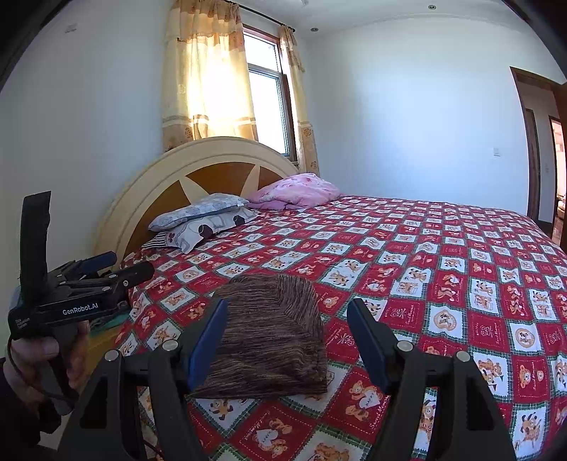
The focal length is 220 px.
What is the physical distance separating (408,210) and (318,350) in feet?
3.332

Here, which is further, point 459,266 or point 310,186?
point 310,186

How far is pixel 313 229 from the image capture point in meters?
0.894

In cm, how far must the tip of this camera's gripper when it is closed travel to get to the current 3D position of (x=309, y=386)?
18.3

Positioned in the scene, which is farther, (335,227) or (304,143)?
(304,143)

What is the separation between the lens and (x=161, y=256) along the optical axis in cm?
80.3

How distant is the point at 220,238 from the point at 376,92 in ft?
7.252

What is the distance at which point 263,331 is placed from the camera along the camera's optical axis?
31.2 cm

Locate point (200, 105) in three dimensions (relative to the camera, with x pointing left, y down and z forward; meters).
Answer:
(0.557, -0.902, 1.134)

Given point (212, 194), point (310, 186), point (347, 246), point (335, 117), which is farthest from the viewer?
point (335, 117)

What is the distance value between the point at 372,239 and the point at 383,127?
1852mm

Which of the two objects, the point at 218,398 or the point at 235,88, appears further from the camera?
the point at 235,88

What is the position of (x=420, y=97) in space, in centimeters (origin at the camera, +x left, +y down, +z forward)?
(-138.5, -150.0, 152.1)

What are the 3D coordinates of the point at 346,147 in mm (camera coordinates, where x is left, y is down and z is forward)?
(-694, -1084, 2215)

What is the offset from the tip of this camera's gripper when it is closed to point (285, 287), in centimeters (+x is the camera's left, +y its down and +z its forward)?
(0.0, 4.6, 27.9)

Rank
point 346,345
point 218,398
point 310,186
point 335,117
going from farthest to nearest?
point 335,117 > point 310,186 > point 346,345 > point 218,398

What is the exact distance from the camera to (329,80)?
2.001 metres

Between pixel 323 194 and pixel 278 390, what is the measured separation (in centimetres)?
131.0

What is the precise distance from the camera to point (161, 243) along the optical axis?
89.2 centimetres

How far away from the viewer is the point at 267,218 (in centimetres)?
116.0

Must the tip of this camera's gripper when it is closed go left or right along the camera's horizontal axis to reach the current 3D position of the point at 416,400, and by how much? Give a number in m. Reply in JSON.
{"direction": "right", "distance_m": 0.044}

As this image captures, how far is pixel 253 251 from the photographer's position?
728 millimetres

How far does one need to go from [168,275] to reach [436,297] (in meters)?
0.722

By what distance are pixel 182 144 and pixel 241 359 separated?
126.7cm

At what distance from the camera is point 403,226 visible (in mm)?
801

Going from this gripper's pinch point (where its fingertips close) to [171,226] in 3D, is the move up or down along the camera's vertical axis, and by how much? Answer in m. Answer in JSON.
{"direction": "up", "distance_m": 0.114}

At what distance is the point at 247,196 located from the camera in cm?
153.0
